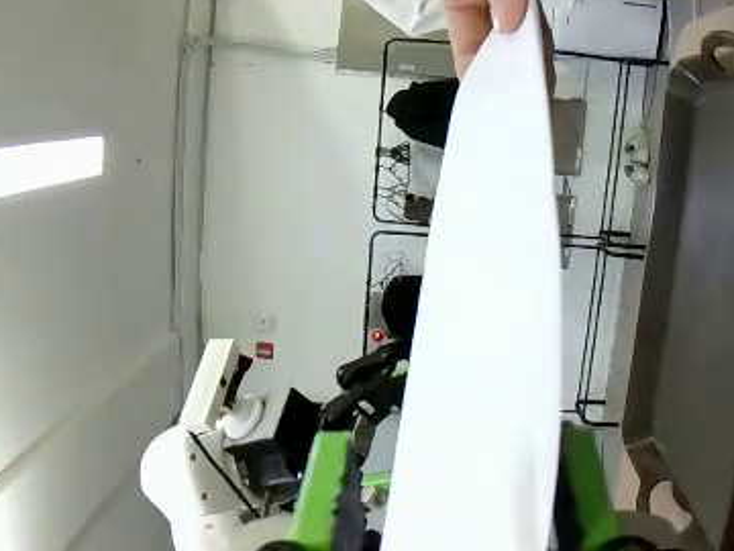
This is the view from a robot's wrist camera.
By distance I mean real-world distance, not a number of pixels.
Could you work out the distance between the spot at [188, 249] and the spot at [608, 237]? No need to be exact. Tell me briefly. 2.6 meters
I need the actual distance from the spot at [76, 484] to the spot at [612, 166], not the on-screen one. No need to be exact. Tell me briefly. approx 3.5 meters
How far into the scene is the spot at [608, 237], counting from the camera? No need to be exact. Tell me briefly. 4.4 meters.
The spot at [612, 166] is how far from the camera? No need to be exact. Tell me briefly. Roughly 4.3 meters from the viewpoint.
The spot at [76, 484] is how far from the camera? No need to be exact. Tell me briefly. 3.2 meters, roughly.
